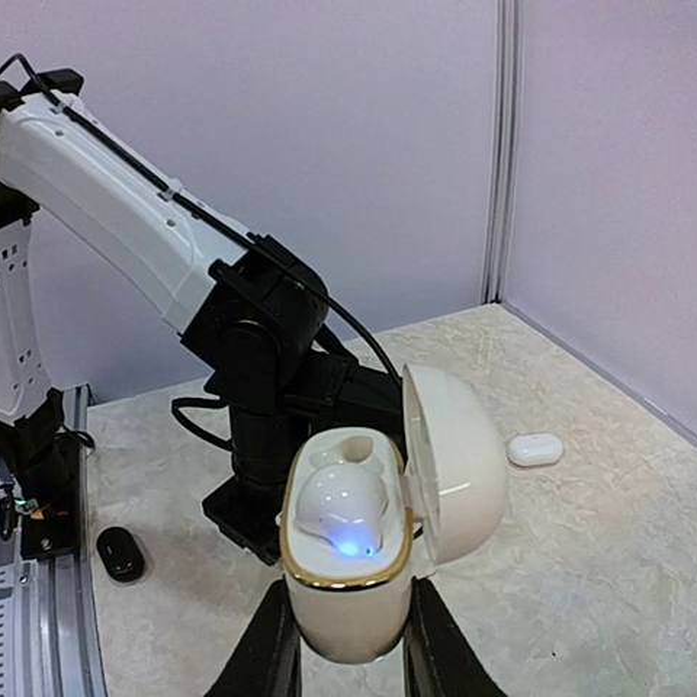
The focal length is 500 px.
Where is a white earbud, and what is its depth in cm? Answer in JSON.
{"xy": [344, 497], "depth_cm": 7.5}
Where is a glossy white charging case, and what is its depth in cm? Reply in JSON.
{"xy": [350, 598], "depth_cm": 6.9}
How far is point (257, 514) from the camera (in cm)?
35.1
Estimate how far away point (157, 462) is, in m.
0.55
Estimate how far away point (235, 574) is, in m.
0.42
